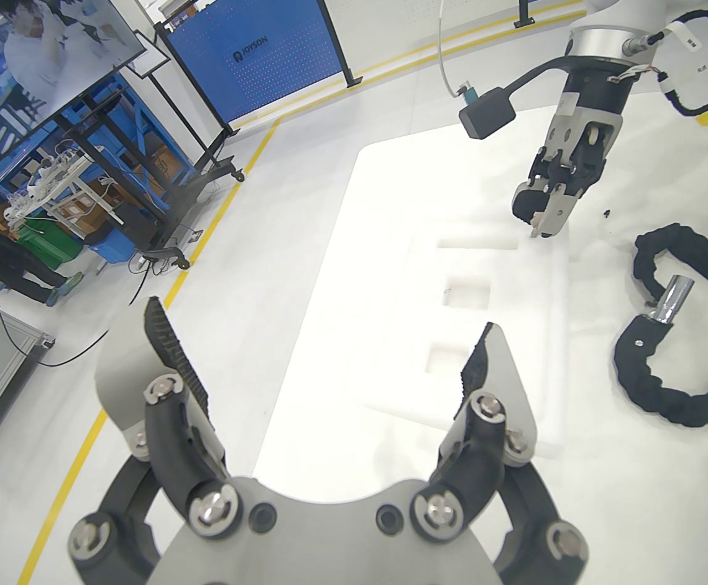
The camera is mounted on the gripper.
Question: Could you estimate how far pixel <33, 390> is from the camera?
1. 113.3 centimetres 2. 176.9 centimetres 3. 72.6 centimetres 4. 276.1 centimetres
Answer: 2

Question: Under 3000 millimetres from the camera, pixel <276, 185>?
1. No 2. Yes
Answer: 2

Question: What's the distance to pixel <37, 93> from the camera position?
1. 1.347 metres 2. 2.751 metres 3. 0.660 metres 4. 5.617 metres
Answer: 1

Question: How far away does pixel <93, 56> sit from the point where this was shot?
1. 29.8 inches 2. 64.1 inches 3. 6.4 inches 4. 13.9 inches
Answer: 2

